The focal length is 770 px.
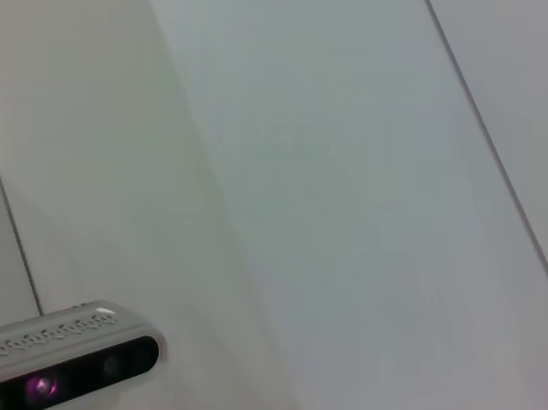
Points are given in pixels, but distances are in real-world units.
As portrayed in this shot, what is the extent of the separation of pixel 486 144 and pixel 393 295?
18.7 cm

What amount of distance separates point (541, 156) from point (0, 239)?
1.45 meters

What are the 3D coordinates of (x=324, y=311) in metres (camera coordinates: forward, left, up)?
(0.736, -0.048, -0.101)

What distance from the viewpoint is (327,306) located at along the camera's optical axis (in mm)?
731

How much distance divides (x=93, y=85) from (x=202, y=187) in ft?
1.01

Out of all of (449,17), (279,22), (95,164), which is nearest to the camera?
(449,17)

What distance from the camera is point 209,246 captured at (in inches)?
38.11

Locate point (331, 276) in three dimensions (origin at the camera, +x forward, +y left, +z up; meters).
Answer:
(0.718, -0.053, -0.066)

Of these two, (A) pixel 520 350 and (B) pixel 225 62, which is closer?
(A) pixel 520 350

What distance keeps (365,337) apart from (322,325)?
6.0cm

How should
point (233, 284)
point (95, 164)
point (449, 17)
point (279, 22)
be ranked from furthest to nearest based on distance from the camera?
point (95, 164) > point (233, 284) > point (279, 22) > point (449, 17)

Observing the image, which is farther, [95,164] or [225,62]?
[95,164]

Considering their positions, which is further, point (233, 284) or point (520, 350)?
point (233, 284)

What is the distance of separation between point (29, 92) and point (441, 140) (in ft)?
3.29

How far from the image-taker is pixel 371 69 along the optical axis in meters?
0.59

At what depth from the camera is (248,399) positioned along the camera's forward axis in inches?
39.66

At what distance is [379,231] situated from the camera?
2.110 ft

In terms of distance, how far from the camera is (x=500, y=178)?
0.52 metres

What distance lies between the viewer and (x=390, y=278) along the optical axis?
65.6 centimetres

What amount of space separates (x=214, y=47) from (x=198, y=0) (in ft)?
0.17

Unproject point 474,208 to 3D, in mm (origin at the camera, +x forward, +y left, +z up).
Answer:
(546, -141, -3)

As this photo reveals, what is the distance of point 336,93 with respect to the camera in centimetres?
63.9

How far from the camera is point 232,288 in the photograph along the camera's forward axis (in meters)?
0.95
